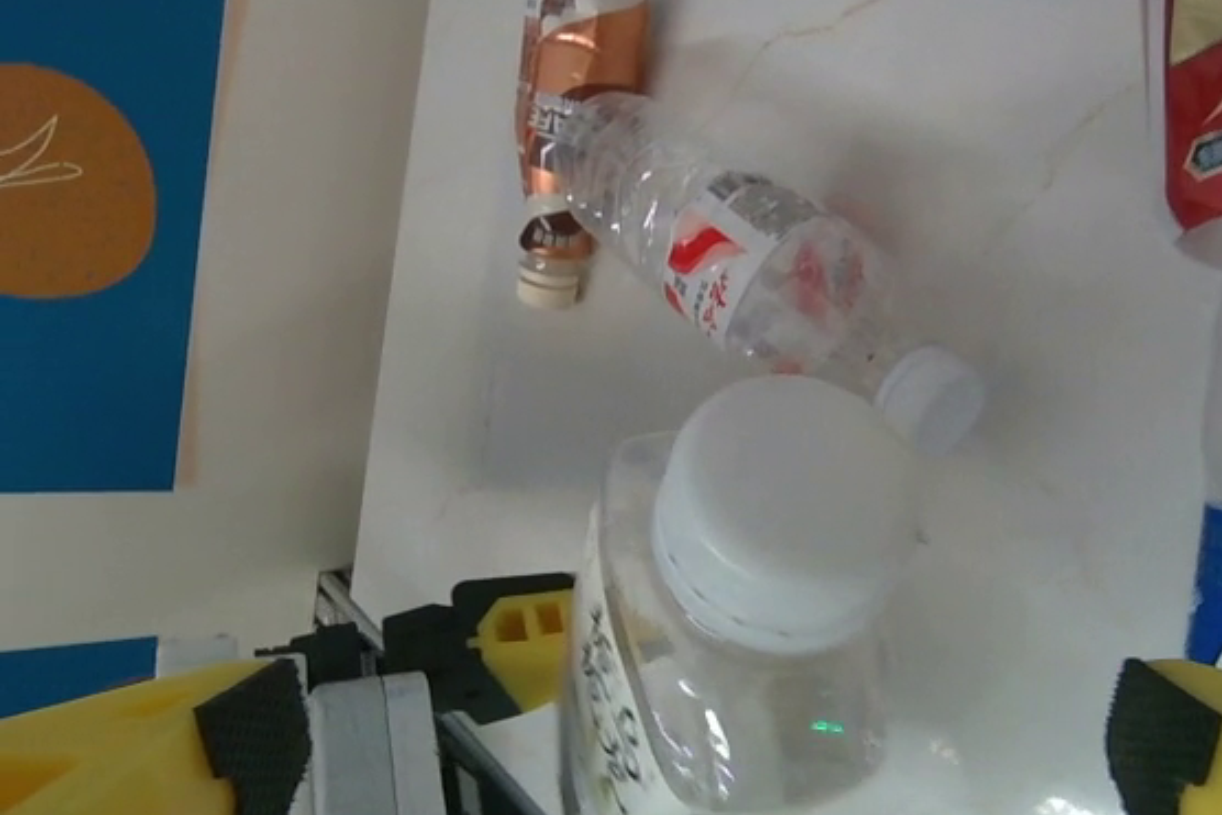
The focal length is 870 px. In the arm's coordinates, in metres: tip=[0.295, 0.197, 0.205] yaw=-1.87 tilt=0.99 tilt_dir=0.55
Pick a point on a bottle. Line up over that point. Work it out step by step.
Bottle: pixel (770, 273)
Spot straight below the gripper: (1186, 605)
Gap right in the image ≈ -0.120 m
Gap up in the image ≈ 0.094 m
Image right, in the arm's axes = (cos(yaw), sin(yaw)) = (cos(-1.87), sin(-1.87)) = (-0.295, -0.956)
Image up, in the arm's axes = (-sin(yaw), cos(yaw)) = (0.956, -0.295)
Move = gap right × image right + gap up × image up = -0.120 × (-0.295, -0.956) + 0.094 × (0.956, -0.295) = (0.125, 0.087) m
New position = tip + move = (0.295, 0.197) + (0.125, 0.087) = (0.420, 0.284) m
Distance to move = √(0.125² + 0.087²) = 0.152 m
Lined up before moving (within 0.02 m)? 0.152 ≥ 0.02, so no
